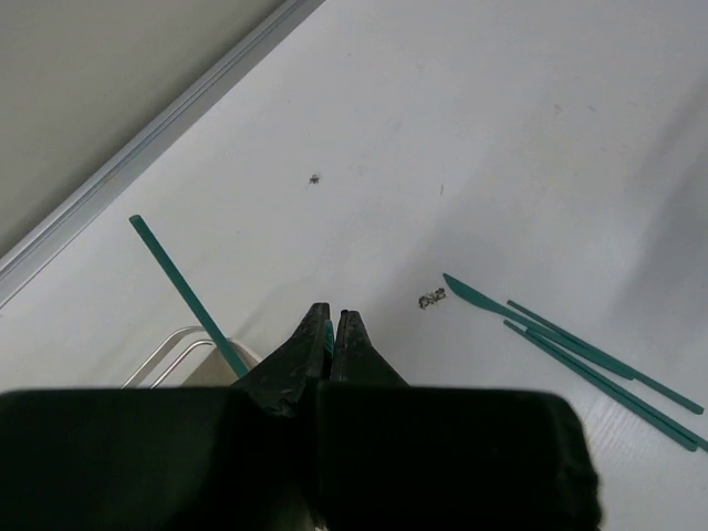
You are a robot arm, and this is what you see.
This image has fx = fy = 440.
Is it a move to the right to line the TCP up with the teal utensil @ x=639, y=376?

yes

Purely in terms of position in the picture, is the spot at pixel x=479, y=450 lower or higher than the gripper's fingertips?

lower

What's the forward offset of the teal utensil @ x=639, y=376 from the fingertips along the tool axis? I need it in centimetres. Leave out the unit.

9

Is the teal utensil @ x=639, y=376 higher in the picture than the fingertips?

no

